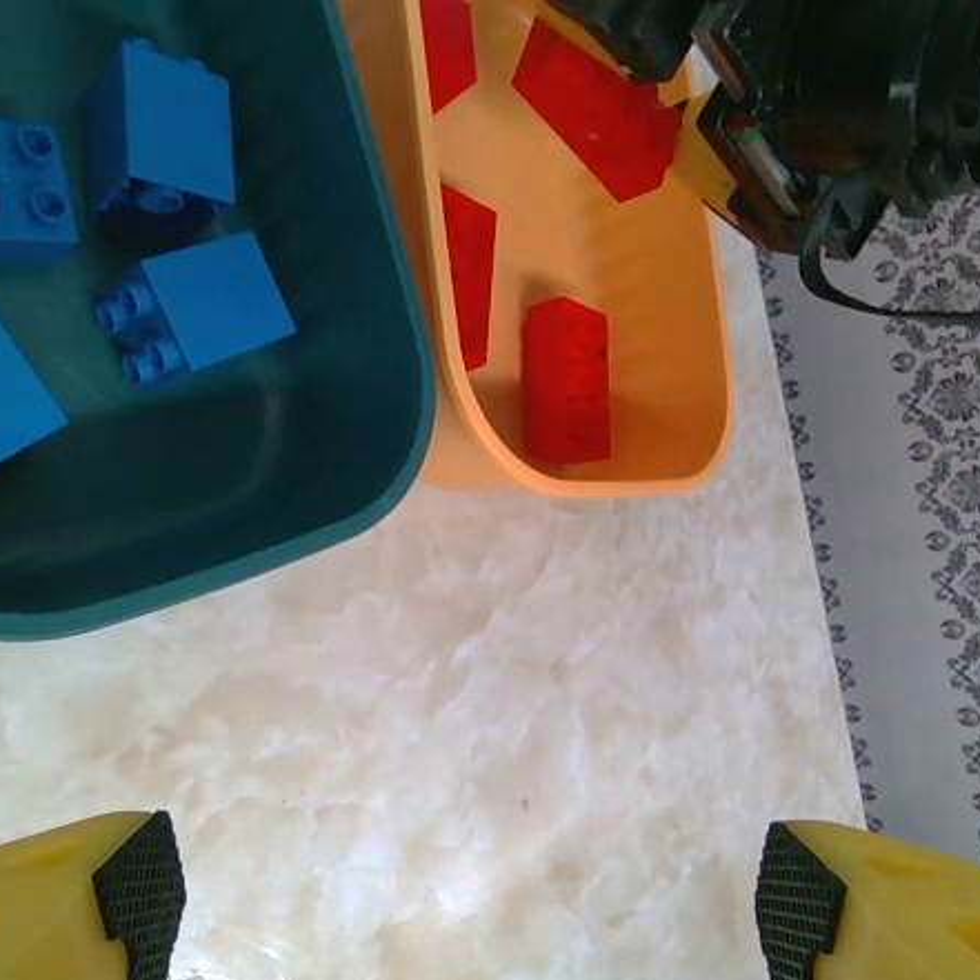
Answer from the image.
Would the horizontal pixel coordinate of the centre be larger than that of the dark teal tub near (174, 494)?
Yes.
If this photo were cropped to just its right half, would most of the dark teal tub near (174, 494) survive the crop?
No.
